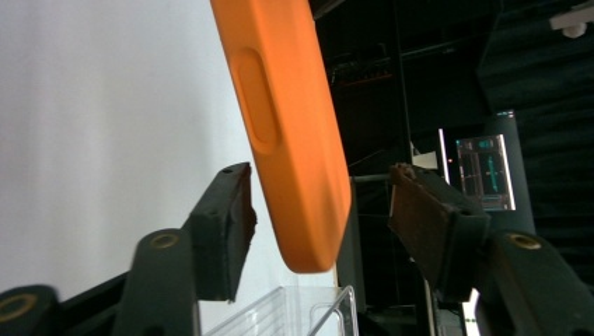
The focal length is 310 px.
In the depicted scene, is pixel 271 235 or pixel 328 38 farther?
pixel 328 38

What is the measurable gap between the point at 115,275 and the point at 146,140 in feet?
0.26

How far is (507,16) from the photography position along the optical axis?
1774 mm

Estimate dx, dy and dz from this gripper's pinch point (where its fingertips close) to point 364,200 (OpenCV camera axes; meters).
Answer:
(0.436, 0.203, 1.848)

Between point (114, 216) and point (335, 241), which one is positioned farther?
point (114, 216)

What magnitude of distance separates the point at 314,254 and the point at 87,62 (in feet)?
0.51

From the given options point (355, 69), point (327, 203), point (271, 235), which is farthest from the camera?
point (355, 69)

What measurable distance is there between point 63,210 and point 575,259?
2.25 meters

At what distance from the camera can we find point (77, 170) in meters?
0.15

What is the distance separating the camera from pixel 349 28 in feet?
5.00

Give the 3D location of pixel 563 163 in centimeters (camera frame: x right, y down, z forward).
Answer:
(147.9, -2.8, 166.3)

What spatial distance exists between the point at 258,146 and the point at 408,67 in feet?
6.97

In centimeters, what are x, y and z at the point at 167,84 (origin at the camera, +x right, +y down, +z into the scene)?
(-8.7, -5.7, 20.5)

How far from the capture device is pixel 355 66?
2.00 metres

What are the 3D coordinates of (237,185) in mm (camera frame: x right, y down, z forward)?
(-16, 5, 85)

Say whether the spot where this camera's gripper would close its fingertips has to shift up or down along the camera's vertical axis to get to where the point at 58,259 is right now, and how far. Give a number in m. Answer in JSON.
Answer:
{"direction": "down", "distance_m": 0.033}

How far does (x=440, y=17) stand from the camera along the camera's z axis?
4.492ft

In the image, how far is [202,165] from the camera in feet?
0.75

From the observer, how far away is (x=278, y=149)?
0.08 m

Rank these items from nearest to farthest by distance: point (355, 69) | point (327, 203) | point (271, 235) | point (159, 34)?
1. point (327, 203)
2. point (159, 34)
3. point (271, 235)
4. point (355, 69)

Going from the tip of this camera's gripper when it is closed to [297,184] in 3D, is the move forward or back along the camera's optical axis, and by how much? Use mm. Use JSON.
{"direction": "back", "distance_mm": 35}

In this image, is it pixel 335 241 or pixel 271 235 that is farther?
pixel 271 235

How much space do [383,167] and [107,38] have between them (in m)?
1.78

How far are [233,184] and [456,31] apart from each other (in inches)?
81.94

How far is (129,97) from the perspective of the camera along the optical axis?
0.582 feet

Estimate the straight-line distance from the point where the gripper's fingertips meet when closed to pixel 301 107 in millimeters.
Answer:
38

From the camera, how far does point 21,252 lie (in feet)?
0.41
